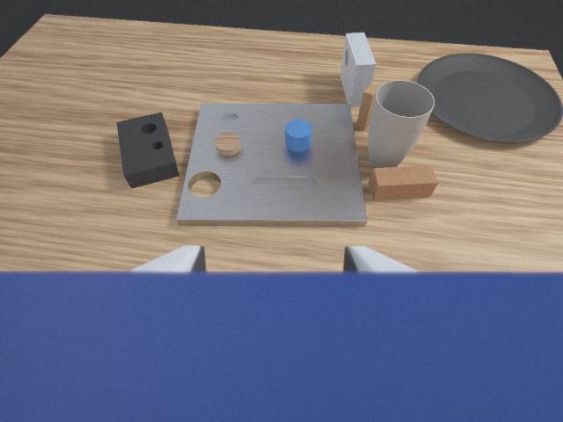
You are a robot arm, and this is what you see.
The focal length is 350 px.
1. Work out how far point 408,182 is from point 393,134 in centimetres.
6 centimetres
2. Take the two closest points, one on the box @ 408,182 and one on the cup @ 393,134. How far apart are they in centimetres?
1 centimetre
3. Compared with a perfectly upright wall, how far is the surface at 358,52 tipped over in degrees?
90 deg
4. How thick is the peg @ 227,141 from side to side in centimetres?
3 centimetres
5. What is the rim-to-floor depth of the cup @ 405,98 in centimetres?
9 centimetres
